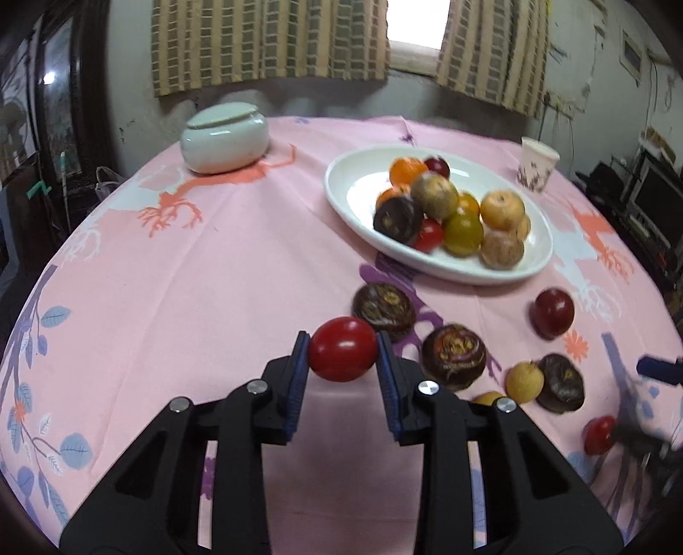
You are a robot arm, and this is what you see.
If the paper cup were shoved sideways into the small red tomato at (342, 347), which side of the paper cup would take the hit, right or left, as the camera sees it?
left
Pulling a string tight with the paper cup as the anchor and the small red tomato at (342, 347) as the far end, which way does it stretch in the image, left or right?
left
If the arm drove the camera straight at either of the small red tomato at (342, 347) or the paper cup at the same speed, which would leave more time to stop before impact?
the paper cup
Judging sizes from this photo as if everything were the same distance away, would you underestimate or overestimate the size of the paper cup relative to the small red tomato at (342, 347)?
underestimate
